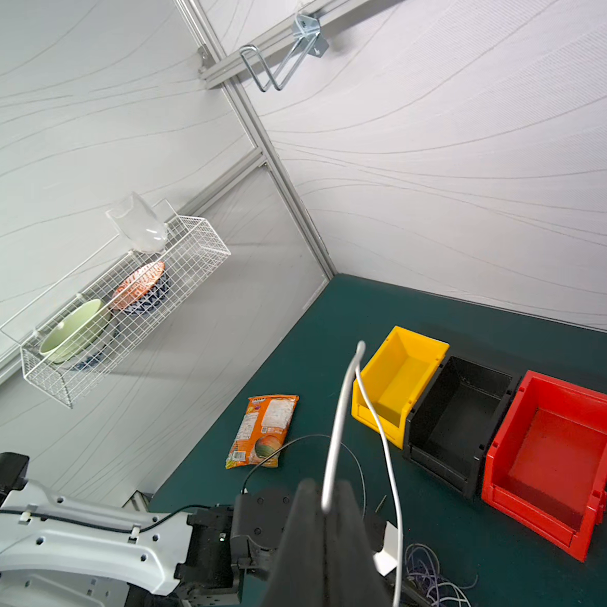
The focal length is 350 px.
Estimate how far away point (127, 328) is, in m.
0.617
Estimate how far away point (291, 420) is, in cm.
76.5
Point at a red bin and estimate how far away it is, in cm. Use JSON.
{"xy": [561, 437], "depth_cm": 51.8}
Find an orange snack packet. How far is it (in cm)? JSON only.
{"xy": [262, 429], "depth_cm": 74.9}
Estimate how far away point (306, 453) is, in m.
0.694
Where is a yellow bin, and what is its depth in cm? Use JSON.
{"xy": [398, 373], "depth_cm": 70.9}
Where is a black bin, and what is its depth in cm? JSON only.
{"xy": [457, 414], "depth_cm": 61.3}
